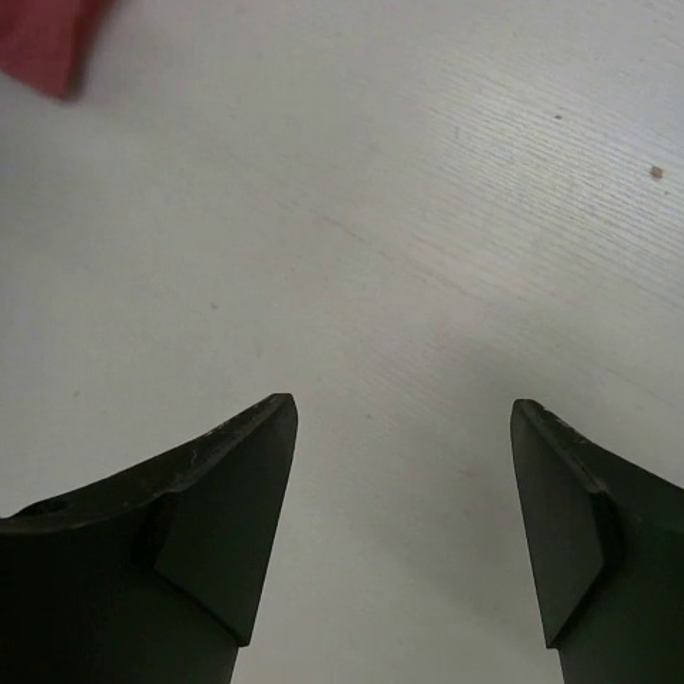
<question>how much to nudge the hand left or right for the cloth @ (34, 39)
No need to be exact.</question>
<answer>Left by 23 centimetres</answer>
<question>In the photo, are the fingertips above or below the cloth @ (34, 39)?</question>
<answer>Below</answer>
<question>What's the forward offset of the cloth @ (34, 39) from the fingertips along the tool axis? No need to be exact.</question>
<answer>27 centimetres</answer>
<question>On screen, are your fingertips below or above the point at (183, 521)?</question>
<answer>Above</answer>
